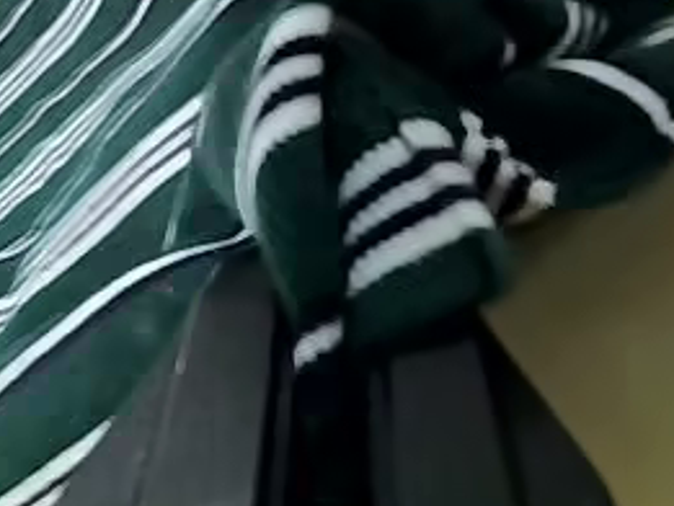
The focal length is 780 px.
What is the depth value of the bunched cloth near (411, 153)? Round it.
3 inches
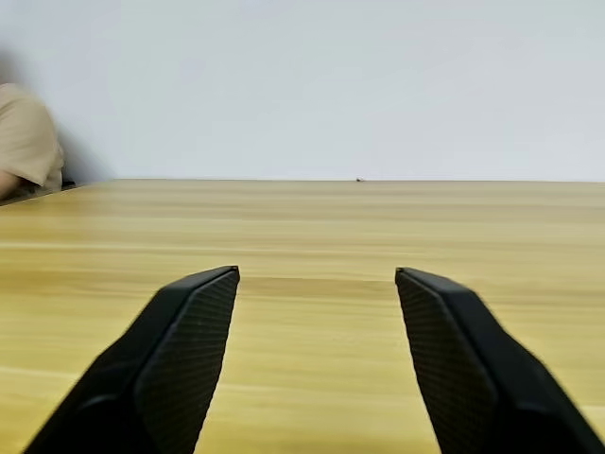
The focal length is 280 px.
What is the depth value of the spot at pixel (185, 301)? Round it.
3 inches
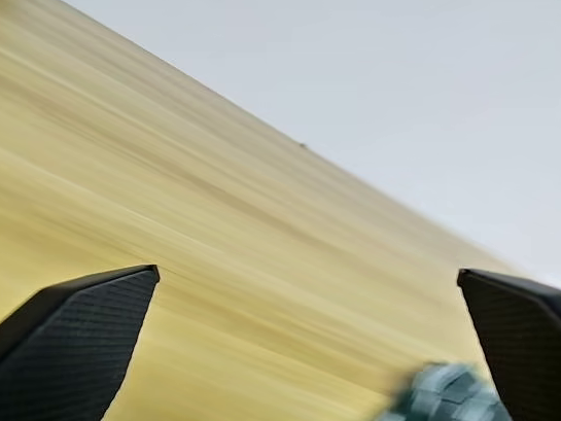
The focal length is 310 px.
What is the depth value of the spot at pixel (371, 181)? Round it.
28 inches
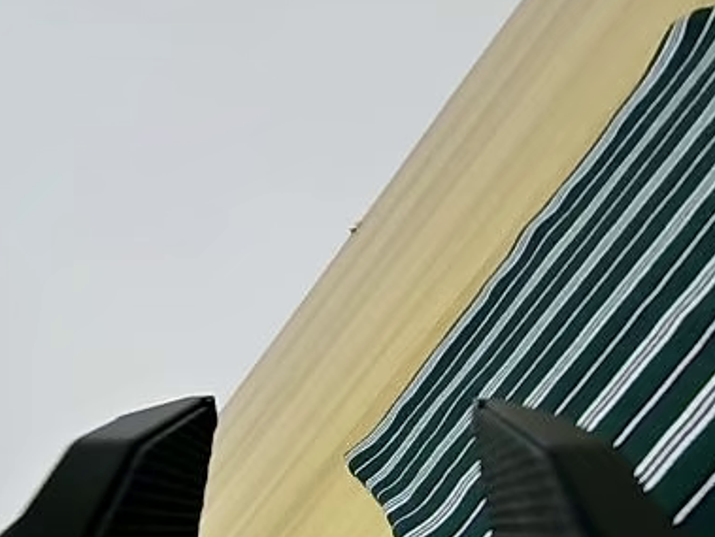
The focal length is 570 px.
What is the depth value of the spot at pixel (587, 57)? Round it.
18 inches
